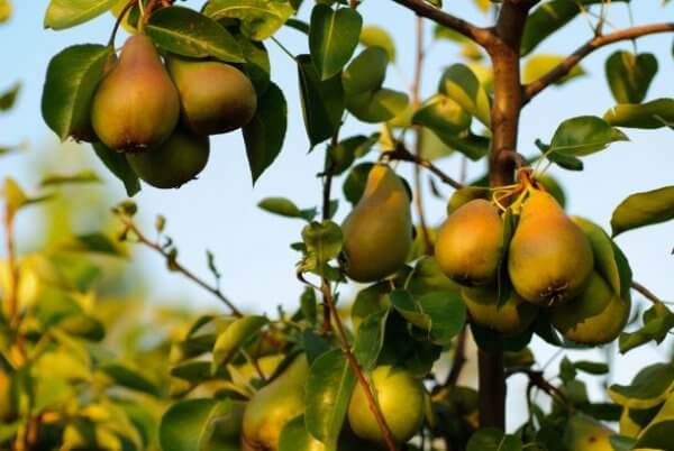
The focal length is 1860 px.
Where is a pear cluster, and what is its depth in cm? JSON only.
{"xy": [529, 270], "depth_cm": 139.4}
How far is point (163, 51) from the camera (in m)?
1.385
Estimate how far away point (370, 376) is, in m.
1.480
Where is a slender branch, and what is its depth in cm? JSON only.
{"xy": [420, 137], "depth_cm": 200.3}
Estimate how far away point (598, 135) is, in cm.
147.0
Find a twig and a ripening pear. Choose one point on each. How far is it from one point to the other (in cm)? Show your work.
Twig: at (178, 265), depth ~ 186.9 cm
Ripening pear: at (379, 228), depth ~ 156.6 cm
Gap in the image plane ~ 19.9 cm
Depth gap = 186.9 - 156.6 = 30.3 cm
Distance = sqrt(gap in the image plane**2 + depth gap**2) = sqrt(19.9**2 + 30.3**2) = 36.3 cm
